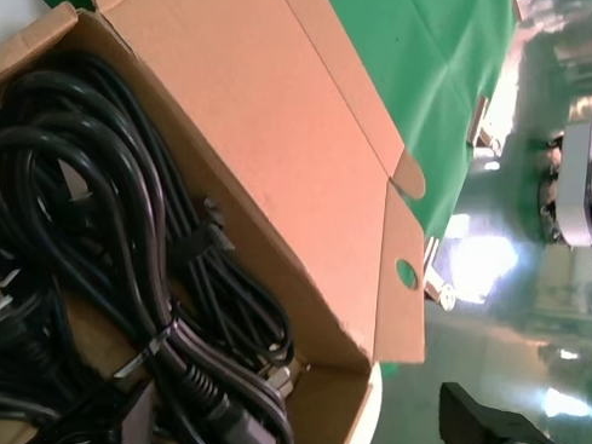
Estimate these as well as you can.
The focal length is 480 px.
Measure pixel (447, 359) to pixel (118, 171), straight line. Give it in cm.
A straight line from pixel (447, 359) to pixel (118, 171) would be 241.7 centimeters long.

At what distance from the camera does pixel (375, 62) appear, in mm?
From the viewpoint of this photo, pixel (375, 62) is 410 millimeters away.

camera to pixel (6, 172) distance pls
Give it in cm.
The distance from the camera to pixel (6, 172) is 16.0 centimeters.

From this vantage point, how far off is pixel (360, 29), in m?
Pixel (360, 29) appears at a camera distance of 0.394 meters.

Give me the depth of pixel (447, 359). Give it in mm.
Pixel (447, 359) has a depth from the camera of 2345 millimeters.

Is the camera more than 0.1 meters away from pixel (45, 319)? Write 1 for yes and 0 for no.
1

